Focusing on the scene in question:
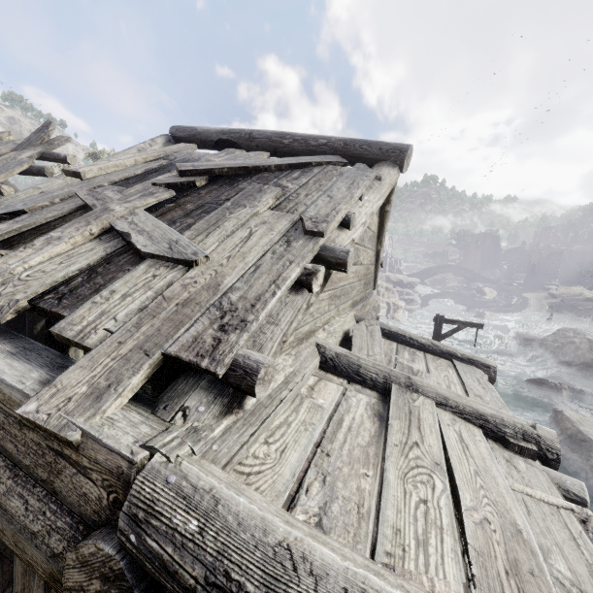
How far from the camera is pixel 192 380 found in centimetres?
174

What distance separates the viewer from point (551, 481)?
2366 millimetres

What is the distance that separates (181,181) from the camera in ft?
12.6

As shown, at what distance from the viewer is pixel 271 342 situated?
6.86 ft

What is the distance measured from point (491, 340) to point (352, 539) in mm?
34625

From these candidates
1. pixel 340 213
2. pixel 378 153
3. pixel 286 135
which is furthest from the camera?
pixel 286 135

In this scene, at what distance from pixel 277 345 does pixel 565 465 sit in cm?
1591

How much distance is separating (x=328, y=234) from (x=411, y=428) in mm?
1777

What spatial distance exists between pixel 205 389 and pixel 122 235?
1.89m

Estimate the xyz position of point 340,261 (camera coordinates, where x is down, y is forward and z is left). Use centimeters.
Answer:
(-31, 271, -38)

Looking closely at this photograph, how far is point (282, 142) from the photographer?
5.66m

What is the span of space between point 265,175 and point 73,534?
4.14 meters

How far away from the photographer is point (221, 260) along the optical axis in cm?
249

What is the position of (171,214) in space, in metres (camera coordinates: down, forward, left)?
(-0.87, 3.31, 1.34)

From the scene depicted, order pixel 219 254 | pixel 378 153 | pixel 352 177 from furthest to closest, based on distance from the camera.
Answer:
pixel 378 153 → pixel 352 177 → pixel 219 254

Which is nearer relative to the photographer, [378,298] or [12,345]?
[12,345]

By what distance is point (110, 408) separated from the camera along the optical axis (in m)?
1.53

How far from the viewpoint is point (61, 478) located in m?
1.46

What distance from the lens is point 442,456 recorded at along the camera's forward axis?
2161 millimetres

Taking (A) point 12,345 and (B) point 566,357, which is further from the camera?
(B) point 566,357

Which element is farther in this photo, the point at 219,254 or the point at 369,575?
the point at 219,254

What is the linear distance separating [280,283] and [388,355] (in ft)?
8.50

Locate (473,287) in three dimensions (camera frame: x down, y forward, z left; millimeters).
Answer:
(-1665, 58190, -32925)
